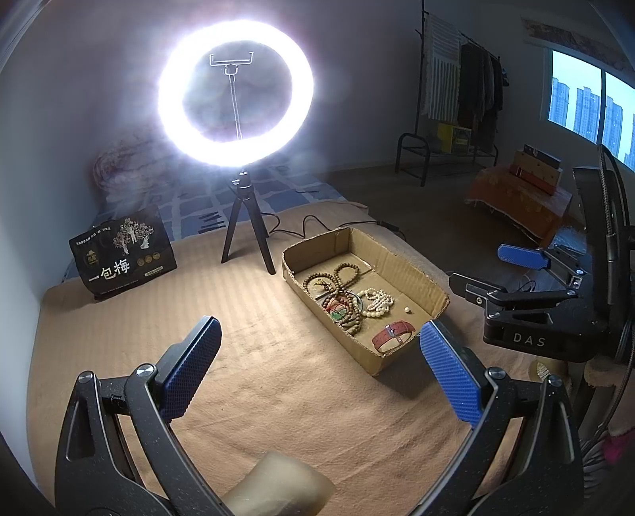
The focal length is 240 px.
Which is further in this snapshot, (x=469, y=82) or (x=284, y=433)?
(x=469, y=82)

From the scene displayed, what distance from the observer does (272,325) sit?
0.376m

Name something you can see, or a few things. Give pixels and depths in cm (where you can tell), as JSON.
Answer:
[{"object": "cream bead strand", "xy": [377, 303]}, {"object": "black printed bag", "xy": [122, 253], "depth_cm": 39.1}, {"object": "small tripod", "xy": [258, 231], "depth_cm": 46.1}, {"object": "shallow cardboard box", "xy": [398, 272], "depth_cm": 42.7}, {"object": "red strap watch", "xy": [393, 335], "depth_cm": 29.2}]

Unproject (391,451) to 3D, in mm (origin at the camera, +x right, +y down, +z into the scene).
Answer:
(89, 244, 213)

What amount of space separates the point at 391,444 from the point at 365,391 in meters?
0.085

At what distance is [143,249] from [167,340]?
0.684 feet

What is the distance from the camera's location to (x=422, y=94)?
1.468 meters

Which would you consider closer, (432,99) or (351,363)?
(351,363)

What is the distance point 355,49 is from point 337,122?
2.082 feet

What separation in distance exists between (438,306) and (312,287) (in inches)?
8.78

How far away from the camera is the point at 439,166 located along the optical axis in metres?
2.222

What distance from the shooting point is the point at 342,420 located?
0.253 metres

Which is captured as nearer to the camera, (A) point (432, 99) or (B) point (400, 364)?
(B) point (400, 364)

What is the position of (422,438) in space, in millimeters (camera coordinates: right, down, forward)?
(133, 238, 222)

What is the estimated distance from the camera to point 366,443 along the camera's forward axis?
0.740 feet

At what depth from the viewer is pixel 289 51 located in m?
0.297

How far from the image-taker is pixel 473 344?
1.087ft

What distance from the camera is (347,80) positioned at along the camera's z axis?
4.926 ft
